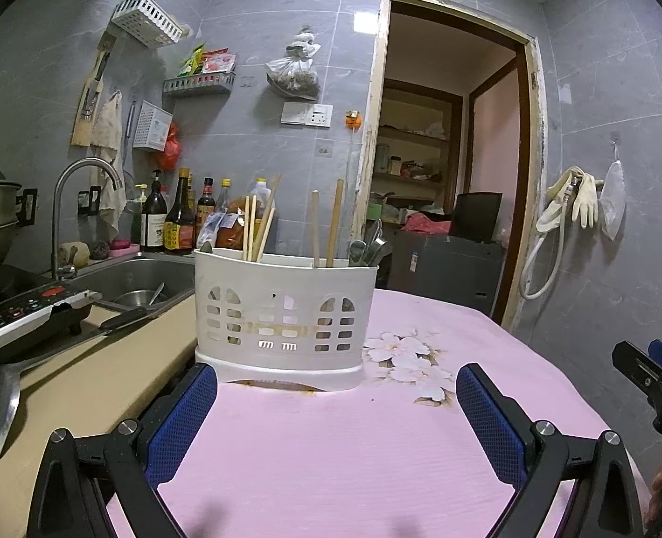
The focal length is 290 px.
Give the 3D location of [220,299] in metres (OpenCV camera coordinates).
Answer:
(-0.104, 0.028, 0.256)

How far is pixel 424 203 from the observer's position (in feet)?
7.193

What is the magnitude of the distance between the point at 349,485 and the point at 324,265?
22.6 centimetres

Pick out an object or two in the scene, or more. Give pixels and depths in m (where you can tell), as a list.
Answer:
- sink [146, 287]: 0.721 m
- white slotted utensil holder [286, 315]: 0.258 m
- induction cooker [6, 315]
- pink tablecloth [332, 473]: 0.168 m

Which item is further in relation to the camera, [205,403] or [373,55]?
[373,55]

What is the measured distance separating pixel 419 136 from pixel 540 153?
1.354 m

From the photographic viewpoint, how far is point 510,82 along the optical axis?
123.3 cm

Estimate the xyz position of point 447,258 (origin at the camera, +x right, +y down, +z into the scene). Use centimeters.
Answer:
(58.8, -5.6, 137.0)

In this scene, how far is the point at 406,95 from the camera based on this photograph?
2031mm

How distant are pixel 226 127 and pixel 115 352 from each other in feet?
2.978

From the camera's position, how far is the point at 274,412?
230 millimetres

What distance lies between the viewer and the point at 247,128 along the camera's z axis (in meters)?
0.908

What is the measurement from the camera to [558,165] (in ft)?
2.873

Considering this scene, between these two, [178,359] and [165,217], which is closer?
[178,359]

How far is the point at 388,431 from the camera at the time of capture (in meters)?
0.219

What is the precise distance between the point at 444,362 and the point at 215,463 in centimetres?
32.0

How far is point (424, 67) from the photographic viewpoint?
1878 mm

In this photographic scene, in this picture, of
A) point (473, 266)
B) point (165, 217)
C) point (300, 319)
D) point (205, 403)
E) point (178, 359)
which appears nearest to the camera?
point (205, 403)
